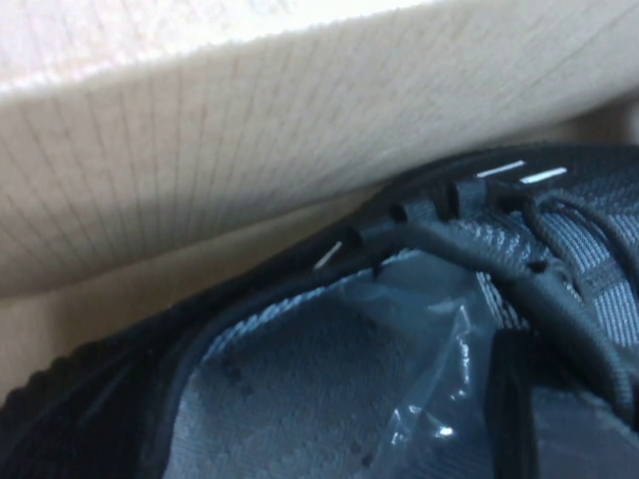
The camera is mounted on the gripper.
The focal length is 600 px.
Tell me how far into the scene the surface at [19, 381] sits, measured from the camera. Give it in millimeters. about 186 mm
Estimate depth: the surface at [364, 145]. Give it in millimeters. about 162 mm
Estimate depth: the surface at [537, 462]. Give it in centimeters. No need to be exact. about 7 cm
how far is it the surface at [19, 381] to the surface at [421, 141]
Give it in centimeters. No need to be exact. about 14 cm
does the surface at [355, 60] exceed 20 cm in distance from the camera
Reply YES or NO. NO
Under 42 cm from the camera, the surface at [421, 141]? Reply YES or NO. YES
